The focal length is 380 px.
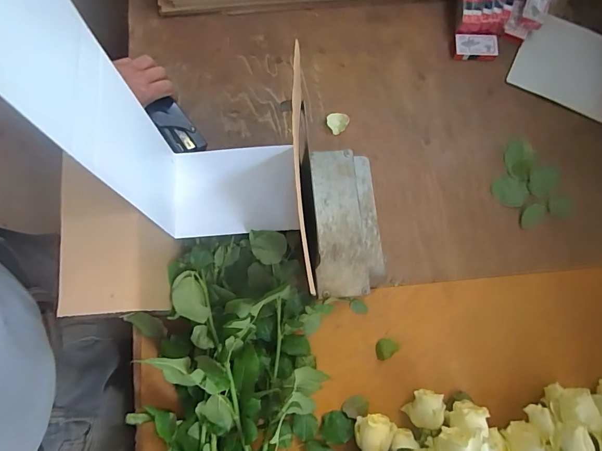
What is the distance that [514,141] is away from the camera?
57.5cm

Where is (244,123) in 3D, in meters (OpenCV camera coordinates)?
(-0.089, -0.163, 0.604)

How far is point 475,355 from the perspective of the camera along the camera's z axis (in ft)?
1.720

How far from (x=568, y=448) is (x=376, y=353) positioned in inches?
9.16

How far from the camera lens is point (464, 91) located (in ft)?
1.963

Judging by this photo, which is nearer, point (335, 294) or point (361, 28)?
point (335, 294)

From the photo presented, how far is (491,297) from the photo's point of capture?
21.19 inches

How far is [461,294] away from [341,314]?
0.589 ft

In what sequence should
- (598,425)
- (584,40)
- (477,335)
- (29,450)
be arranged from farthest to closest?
(584,40)
(477,335)
(598,425)
(29,450)

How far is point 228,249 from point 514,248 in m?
0.423

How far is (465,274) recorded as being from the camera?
0.545 meters

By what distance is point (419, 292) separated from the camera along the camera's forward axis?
543mm

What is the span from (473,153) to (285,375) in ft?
1.420

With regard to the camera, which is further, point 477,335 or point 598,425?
point 477,335

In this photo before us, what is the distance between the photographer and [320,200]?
55.0 cm

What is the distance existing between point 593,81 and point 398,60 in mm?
319

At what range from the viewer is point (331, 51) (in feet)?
2.051

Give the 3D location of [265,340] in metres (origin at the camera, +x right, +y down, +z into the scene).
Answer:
(-0.047, 0.155, 0.511)

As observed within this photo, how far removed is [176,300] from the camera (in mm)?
452

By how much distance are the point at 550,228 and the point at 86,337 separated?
0.687 metres

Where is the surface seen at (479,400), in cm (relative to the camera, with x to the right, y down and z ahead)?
(24.4, 23.9, 50.2)

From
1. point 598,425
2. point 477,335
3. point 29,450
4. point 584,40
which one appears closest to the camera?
point 29,450

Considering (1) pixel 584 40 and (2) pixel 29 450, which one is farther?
(1) pixel 584 40
